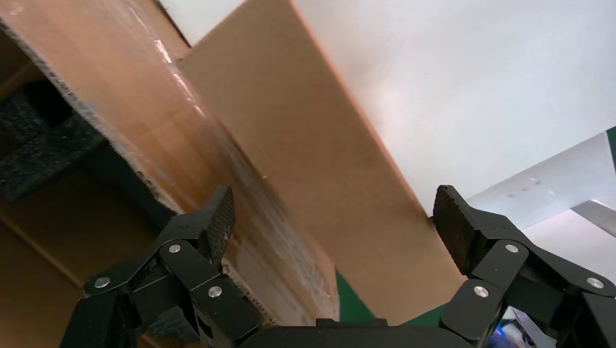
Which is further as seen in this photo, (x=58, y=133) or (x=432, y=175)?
(x=432, y=175)

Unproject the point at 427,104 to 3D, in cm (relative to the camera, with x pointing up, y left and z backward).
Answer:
(9.1, -14.7, -39.1)

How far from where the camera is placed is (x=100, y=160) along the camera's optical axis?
424 mm

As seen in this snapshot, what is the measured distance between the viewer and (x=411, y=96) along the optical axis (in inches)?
15.14

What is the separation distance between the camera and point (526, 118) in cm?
40.3

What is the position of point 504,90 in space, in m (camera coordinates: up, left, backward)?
(0.107, -0.240, -0.385)

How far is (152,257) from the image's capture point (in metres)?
0.106

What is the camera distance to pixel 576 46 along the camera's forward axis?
36.1cm

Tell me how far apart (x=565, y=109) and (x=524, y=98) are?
58 millimetres

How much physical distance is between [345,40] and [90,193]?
39.8 centimetres

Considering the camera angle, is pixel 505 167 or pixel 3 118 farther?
pixel 505 167

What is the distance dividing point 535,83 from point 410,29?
17.5cm

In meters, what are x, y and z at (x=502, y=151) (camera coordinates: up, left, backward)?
(0.035, -0.263, -0.426)

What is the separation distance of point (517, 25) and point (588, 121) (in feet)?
0.563

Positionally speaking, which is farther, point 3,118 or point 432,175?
point 432,175

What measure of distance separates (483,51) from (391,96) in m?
0.114

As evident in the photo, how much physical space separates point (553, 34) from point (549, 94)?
2.82 inches

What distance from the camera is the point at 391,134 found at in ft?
1.336

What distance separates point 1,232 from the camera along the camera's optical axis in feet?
1.195

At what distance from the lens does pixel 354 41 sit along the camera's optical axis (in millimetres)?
352

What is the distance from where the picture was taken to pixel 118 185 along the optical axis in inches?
17.57
